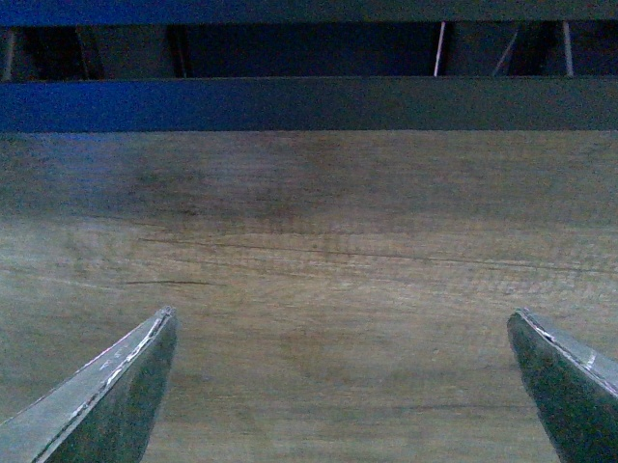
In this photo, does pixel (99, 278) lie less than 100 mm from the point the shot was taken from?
nope
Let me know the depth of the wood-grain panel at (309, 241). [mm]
230 mm from the camera.
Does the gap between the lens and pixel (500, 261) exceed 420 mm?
nope
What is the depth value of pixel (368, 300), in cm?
It's about 25.0 cm away.
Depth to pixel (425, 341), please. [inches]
Somewhere near 10.5 in.
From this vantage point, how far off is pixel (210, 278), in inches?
Maybe 9.7 in.
